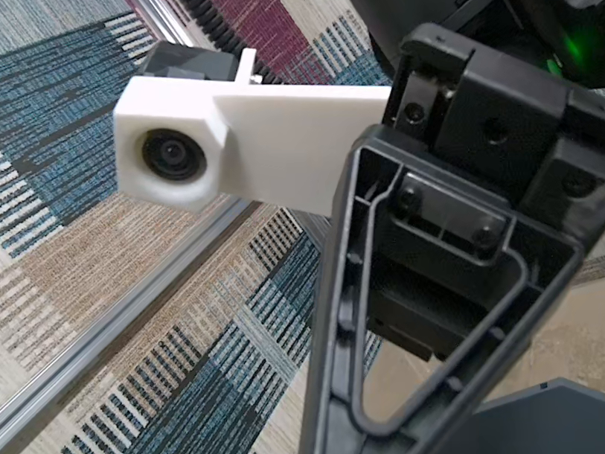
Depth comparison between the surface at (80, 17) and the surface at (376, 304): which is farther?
surface at (80, 17)
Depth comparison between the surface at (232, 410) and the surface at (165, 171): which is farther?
surface at (232, 410)
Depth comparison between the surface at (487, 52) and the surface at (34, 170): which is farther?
surface at (34, 170)
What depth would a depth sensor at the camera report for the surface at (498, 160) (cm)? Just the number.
11.9
